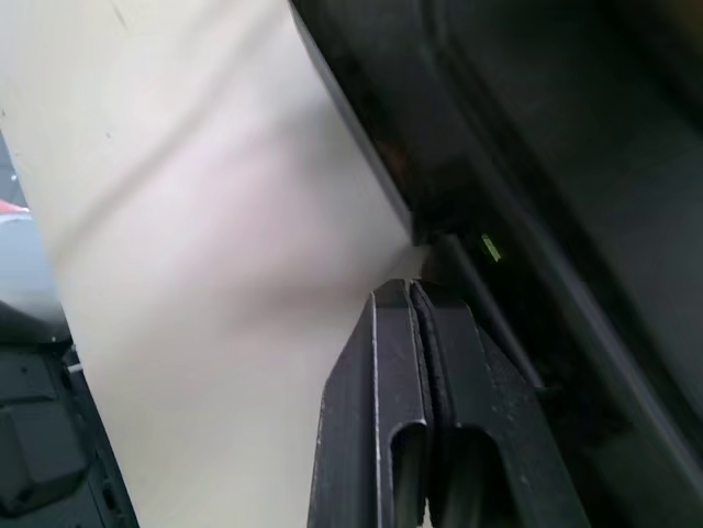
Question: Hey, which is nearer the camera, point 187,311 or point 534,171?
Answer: point 534,171

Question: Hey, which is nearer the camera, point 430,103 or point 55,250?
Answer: point 430,103

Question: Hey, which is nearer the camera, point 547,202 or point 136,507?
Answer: point 547,202

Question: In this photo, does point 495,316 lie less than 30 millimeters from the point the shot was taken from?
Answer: nope

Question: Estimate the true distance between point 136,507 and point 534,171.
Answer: 120 millimeters

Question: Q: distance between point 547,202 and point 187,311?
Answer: 94 millimeters

